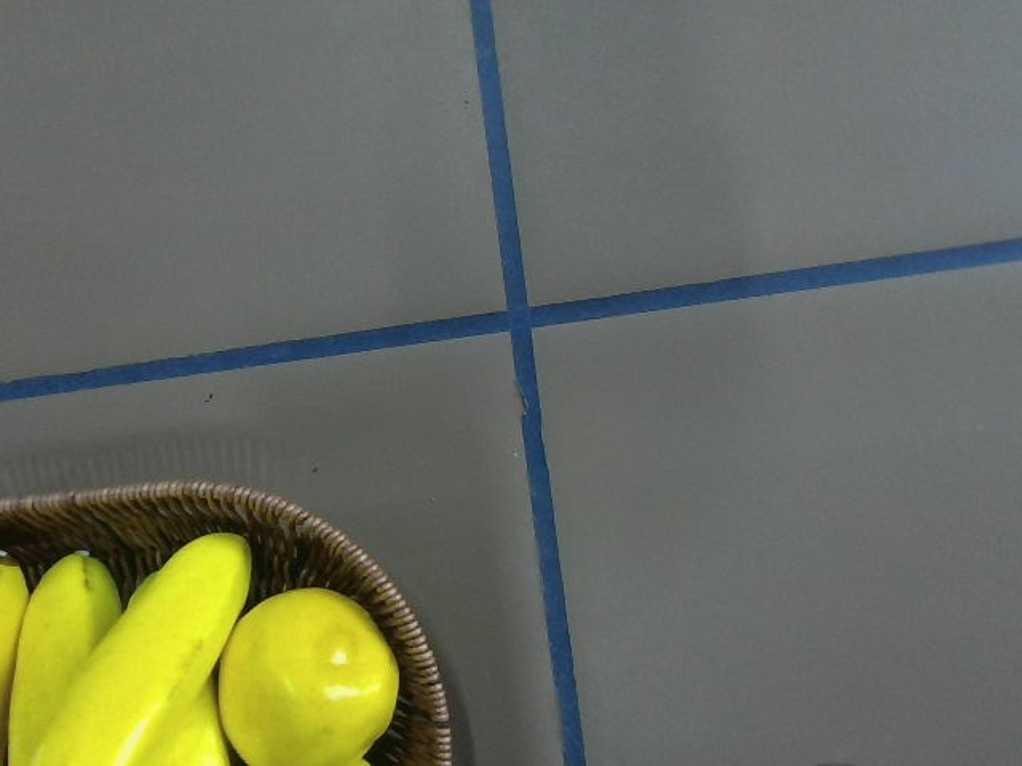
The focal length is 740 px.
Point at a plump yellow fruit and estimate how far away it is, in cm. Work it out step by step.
Location: (307, 679)
Endpoints: (219, 676), (398, 676)
Apparent span = 398 - 219 = 179 px
Physical span ≈ 7.1 cm
Distance from the camera = focal length · physical span / apparent span = 740 · 7.1 / 179 = 29.4 cm
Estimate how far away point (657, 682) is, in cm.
34.9
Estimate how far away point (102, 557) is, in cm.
36.4
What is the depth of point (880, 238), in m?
0.340
